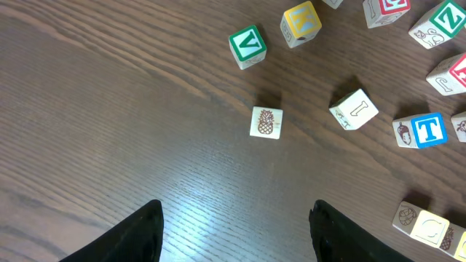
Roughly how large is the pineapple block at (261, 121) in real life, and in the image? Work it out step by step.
Physical size ≈ 3.0 cm
Opposite edges: (251, 120), (281, 124)
Apparent size = √((281 - 251)² + (124 - 120)²) = 30 px
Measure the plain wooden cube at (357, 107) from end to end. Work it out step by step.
Physical size ≈ 3.6 cm
Opposite edges: (339, 121), (369, 99)
Apparent size = √((369 - 339)² + (121 - 99)²) = 37 px
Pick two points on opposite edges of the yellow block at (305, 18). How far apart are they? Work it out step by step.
Physical size ≈ 2.9 cm
Opposite edges: (290, 26), (316, 13)
Apparent size = √((316 - 290)² + (26 - 13)²) = 29 px
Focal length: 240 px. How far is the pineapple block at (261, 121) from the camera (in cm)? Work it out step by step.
Distance from the camera = focal length × physical size / apparent size = 240 × 3.0 / 30 = 24.0 cm
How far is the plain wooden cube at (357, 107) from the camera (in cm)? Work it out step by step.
Distance from the camera = focal length × physical size / apparent size = 240 × 3.6 / 37 = 23.4 cm
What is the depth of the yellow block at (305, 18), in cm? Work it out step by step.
Distance from the camera = focal length × physical size / apparent size = 240 × 2.9 / 29 = 24.0 cm
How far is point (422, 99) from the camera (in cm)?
26.0
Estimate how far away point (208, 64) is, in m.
0.272
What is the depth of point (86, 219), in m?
0.277
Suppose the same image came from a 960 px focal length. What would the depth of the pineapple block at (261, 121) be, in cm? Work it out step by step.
Distance from the camera = focal length × physical size / apparent size = 960 × 3.0 / 30 = 96.0 cm
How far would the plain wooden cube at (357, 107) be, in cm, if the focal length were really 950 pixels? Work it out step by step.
Distance from the camera = focal length × physical size / apparent size = 950 × 3.6 / 37 = 92.4 cm
